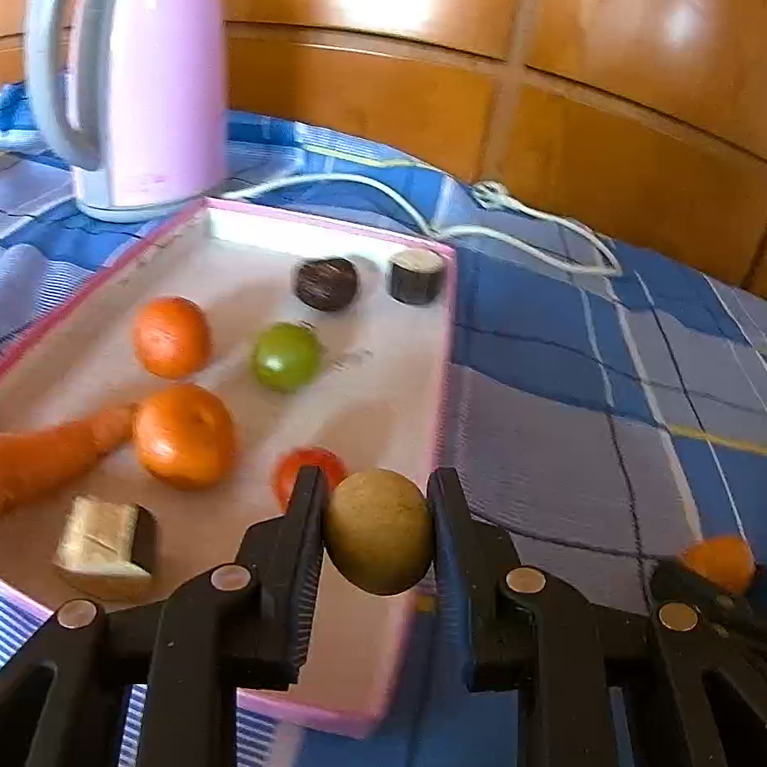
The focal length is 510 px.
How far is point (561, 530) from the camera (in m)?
0.204
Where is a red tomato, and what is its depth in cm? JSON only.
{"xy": [279, 474], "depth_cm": 17.8}
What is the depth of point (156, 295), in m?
0.291
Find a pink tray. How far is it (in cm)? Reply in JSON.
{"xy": [371, 407], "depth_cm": 24.5}
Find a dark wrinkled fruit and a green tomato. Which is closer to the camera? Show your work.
Dark wrinkled fruit: at (325, 283), depth ~ 29.4 cm
Green tomato: at (288, 354), depth ~ 22.8 cm
Comparison: 22.8 < 29.4
Answer: green tomato
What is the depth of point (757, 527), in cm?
21.8
